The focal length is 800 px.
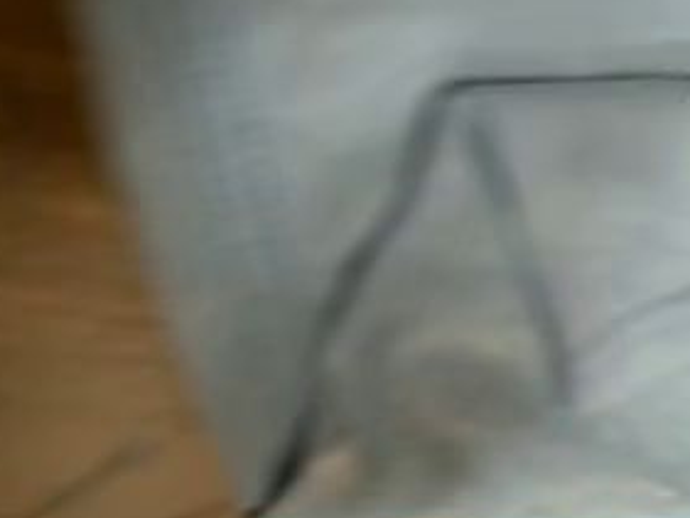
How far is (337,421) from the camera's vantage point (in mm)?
149

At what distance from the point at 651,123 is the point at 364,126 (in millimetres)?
48

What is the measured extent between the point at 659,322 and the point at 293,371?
0.227 ft

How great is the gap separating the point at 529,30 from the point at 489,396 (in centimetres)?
6.7

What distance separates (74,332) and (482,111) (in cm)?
7.5

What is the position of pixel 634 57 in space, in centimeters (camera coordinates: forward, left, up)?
(12.4, -4.6, 3.2)

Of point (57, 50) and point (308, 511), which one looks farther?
point (308, 511)

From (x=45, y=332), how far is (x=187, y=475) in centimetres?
3.7

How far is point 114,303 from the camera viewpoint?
13.5cm

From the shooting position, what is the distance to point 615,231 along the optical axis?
0.14 m

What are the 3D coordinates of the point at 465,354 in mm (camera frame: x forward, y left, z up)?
(145, -22, -18)

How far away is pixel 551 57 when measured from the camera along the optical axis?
12.4 centimetres

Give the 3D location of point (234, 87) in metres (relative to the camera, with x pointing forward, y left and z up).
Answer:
(0.122, 0.016, 0.025)

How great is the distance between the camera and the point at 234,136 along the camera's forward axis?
0.411 feet

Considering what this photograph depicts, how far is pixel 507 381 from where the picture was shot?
0.15 metres

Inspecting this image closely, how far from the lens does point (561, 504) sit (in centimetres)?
15.8

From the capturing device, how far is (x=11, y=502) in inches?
5.90

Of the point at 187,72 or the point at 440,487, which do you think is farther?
the point at 440,487

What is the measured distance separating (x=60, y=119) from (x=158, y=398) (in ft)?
0.16

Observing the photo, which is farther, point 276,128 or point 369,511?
point 369,511

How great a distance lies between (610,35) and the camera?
12.3cm
